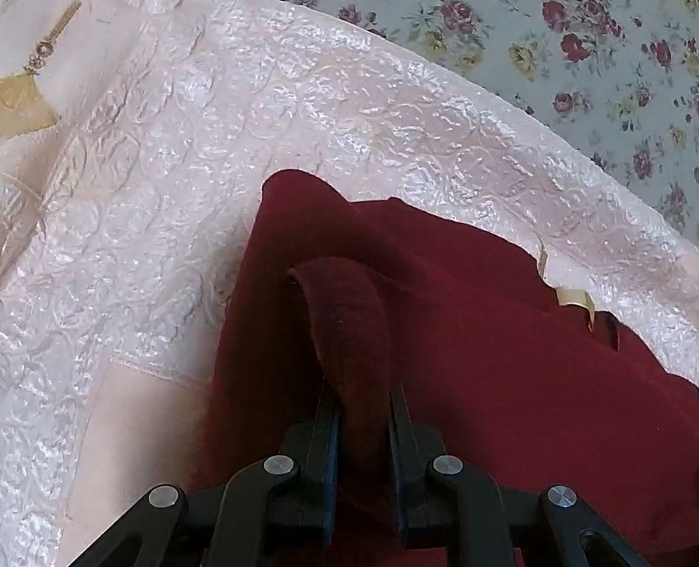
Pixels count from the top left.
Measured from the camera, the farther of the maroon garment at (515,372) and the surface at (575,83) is the surface at (575,83).
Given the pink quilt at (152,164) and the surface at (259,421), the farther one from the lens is the pink quilt at (152,164).
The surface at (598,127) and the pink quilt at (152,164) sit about 310 mm from each other.
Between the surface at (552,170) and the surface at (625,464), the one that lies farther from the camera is the surface at (552,170).
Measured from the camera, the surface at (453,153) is 224 mm away.
